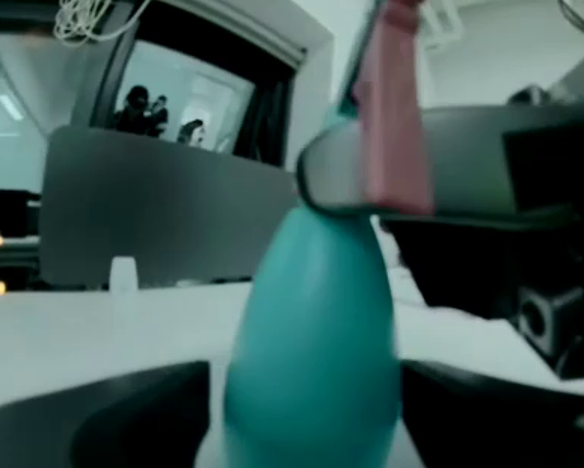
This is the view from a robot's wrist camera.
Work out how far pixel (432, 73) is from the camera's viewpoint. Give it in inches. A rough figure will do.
about 67 inches
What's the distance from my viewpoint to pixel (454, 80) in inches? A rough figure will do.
about 61 inches
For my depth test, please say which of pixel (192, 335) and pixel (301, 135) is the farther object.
pixel (301, 135)
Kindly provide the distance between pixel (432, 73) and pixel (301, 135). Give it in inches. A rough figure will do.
about 72 inches
